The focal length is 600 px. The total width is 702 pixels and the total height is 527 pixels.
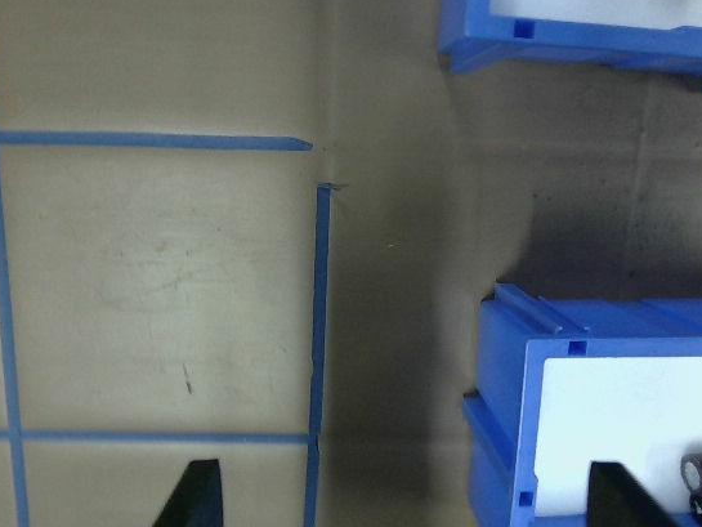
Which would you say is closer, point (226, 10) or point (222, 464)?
point (226, 10)

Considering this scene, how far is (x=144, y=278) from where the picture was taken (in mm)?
455

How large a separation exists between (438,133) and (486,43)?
0.112 m

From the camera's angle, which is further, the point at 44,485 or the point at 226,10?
the point at 44,485

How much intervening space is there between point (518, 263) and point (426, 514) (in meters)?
0.229

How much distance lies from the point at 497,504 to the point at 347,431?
135 millimetres

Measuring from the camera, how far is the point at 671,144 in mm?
455

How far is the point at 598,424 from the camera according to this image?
0.471m

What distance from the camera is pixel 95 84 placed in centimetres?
42.7

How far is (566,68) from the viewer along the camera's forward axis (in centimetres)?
44.1

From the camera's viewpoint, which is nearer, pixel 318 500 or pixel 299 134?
pixel 299 134

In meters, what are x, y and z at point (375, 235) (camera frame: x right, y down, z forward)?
(0.019, -0.022, 0.457)

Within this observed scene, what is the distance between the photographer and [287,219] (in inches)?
17.79

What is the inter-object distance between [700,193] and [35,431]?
0.557 meters

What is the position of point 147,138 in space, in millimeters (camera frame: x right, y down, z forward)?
(-148, -91, 436)

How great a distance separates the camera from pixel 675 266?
0.474 metres

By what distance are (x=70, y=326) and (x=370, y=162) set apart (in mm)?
264

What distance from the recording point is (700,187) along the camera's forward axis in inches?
18.21

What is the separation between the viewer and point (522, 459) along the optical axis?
353mm

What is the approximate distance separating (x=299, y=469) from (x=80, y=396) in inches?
7.34

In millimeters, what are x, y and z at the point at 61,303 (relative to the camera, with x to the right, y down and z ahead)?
(-223, 31, 455)
